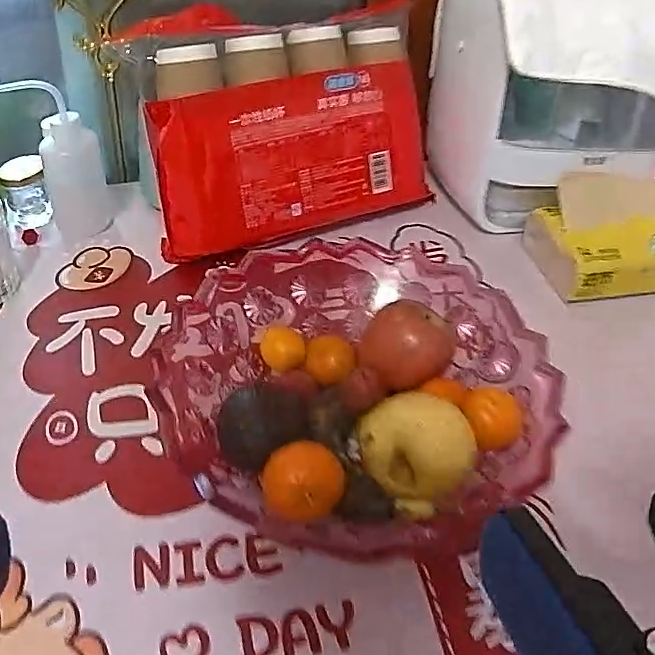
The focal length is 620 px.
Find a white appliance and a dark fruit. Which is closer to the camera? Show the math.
White appliance: pixel (566, 61), depth ≈ 43.9 cm
Dark fruit: pixel (260, 418), depth ≈ 35.3 cm
Compare the depths: 35.3 < 43.9
Answer: dark fruit
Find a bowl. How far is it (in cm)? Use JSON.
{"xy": [321, 287], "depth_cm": 48.3}
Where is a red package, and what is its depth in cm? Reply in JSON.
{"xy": [266, 161], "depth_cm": 53.6}
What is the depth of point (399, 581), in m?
0.351
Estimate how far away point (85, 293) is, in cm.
55.6
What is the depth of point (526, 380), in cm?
39.3
